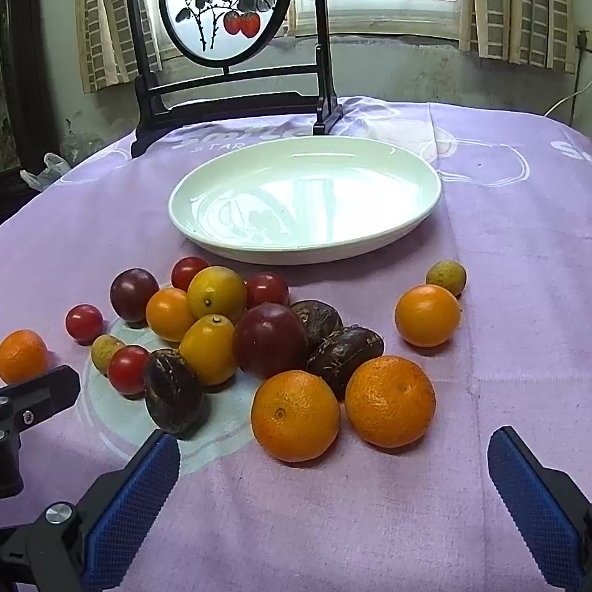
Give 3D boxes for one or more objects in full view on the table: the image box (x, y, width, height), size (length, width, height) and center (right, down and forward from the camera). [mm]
- dark purple round fruit: [233, 303, 75, 76]; [37, 29, 44]; [-13, 31, 200] mm

